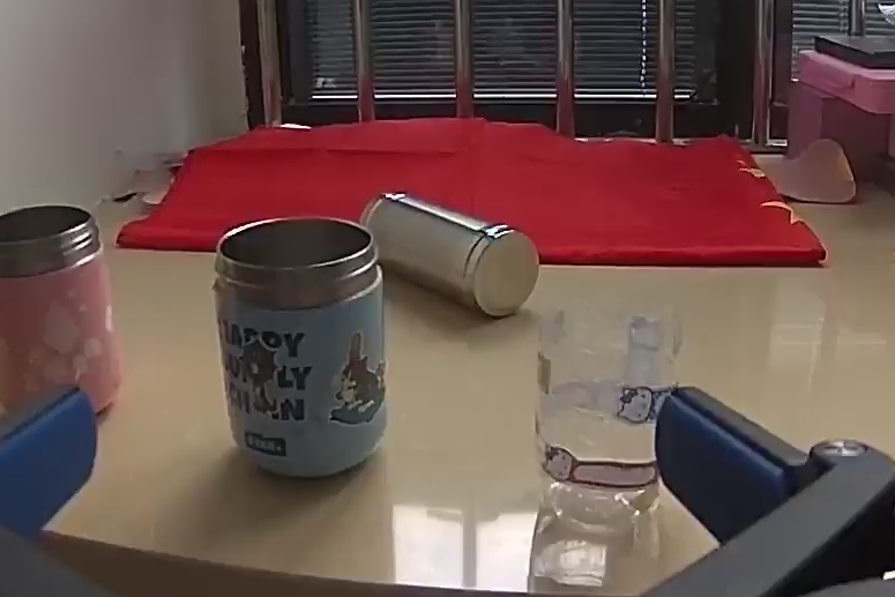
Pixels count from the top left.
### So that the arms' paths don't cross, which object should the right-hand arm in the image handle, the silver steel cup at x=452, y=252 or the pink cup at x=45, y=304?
The silver steel cup

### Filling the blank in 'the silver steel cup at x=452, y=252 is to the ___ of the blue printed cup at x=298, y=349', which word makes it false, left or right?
Left

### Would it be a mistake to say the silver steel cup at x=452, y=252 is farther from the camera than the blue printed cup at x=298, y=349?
No

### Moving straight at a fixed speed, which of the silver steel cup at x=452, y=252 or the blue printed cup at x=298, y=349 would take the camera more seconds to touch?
The silver steel cup

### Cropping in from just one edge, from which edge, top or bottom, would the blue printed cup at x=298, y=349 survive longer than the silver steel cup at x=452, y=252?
Top

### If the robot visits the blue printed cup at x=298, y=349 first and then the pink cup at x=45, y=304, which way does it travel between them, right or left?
Left

